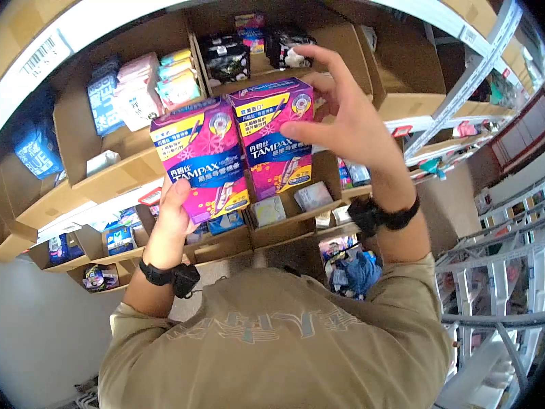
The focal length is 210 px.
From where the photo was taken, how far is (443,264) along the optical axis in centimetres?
158.1

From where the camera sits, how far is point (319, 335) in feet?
0.735

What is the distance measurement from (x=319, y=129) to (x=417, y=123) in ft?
1.745

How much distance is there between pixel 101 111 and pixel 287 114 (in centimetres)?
48.0

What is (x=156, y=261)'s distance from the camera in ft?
0.916

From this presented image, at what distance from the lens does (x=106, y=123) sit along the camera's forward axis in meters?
0.369

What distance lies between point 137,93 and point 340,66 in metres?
0.396

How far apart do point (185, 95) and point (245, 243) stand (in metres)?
0.680

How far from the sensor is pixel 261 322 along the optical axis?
268 mm

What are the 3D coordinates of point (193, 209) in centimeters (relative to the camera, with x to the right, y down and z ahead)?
(-9.6, 0.6, 24.4)

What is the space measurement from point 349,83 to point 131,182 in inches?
15.79

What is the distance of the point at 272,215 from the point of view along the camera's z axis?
2.175ft

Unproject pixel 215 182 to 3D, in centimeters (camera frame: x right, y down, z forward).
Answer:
(-6.4, -2.4, 23.0)

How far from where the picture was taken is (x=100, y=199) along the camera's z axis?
0.337m

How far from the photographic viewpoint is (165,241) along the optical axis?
0.263 m

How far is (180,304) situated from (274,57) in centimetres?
166.7

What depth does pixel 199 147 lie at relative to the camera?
0.626 feet

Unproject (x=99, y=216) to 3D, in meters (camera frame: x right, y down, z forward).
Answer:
(-0.621, 0.047, 0.565)
